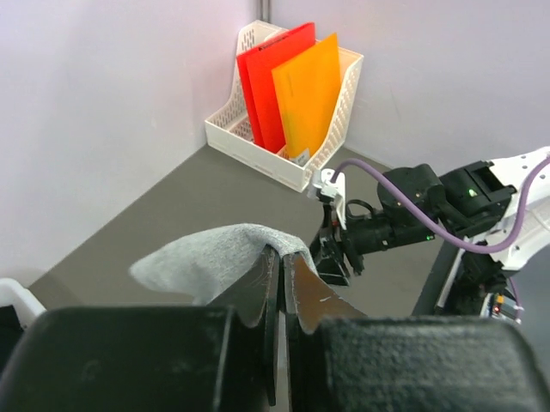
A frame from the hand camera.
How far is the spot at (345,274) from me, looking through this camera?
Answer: 48.1 centimeters
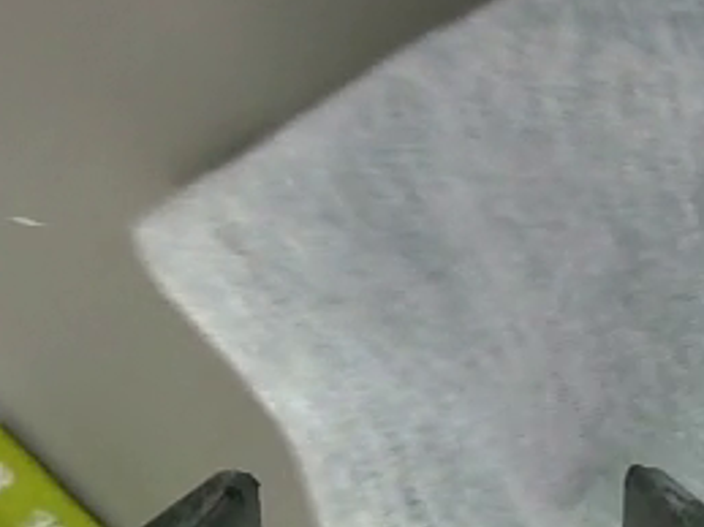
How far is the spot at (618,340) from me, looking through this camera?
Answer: 16.7 centimeters
